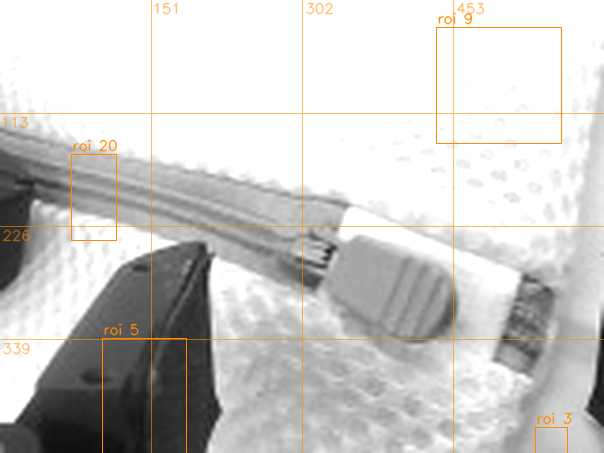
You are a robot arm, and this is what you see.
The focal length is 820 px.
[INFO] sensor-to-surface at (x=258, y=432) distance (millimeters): 98
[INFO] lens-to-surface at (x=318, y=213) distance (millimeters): 104
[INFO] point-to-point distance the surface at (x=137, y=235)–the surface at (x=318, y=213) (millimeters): 36
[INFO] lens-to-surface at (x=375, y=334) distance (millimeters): 96
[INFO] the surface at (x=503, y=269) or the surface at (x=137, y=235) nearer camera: surface at (x=503, y=269)
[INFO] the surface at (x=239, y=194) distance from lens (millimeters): 116
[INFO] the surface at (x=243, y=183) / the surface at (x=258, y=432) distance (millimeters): 36
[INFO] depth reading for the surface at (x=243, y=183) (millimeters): 116
